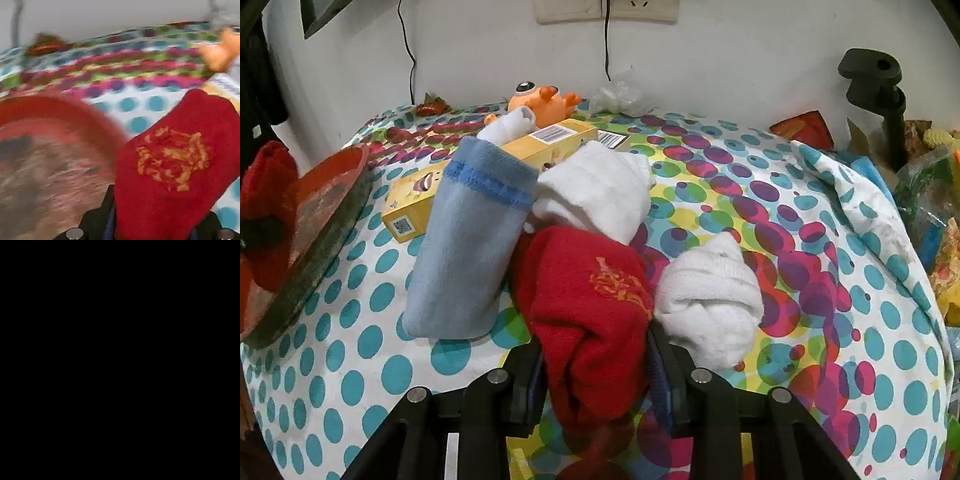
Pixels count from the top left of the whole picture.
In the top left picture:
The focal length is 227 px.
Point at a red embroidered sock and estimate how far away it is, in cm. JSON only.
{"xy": [178, 167], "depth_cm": 8.4}
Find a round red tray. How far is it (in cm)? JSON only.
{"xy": [6, 171], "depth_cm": 22.6}
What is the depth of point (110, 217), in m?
0.085
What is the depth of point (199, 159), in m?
0.084
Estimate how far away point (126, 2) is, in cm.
33.7
